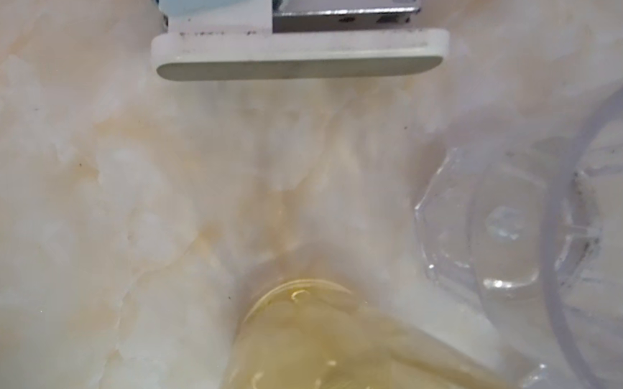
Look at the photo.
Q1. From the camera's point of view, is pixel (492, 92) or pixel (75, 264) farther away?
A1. Pixel (492, 92).

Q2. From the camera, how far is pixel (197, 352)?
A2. 19.4 centimetres.

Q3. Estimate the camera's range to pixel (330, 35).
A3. 17.5 centimetres.

